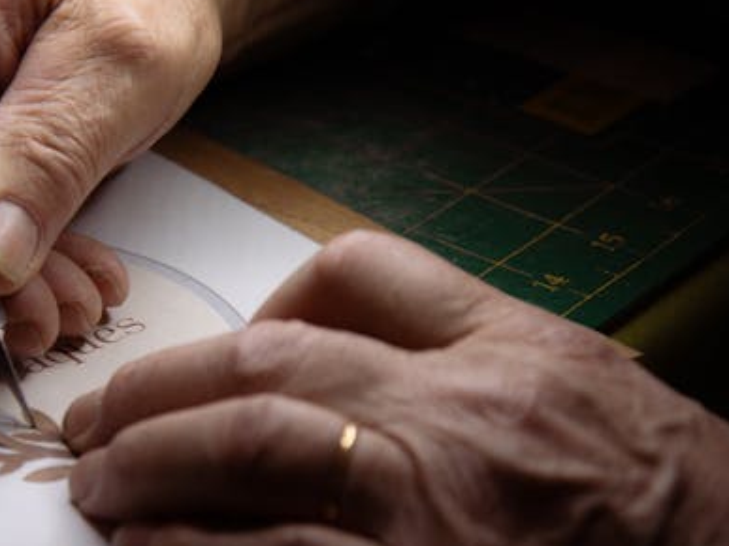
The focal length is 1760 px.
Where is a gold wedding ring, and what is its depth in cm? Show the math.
Pixel: (341, 469)
Opposite edges: (330, 522), (351, 422)
Span in pixels = √((351 - 330)² + (522 - 422)²) = 102 px
Actual span ≈ 2.0 cm
Distance = focal length · actual span / span in pixels = 1760 · 2.0 / 102 = 34.5 cm
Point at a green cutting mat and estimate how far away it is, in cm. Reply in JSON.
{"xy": [524, 162], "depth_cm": 47.1}
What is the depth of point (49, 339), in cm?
39.9
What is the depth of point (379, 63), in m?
0.522
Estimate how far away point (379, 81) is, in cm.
51.1
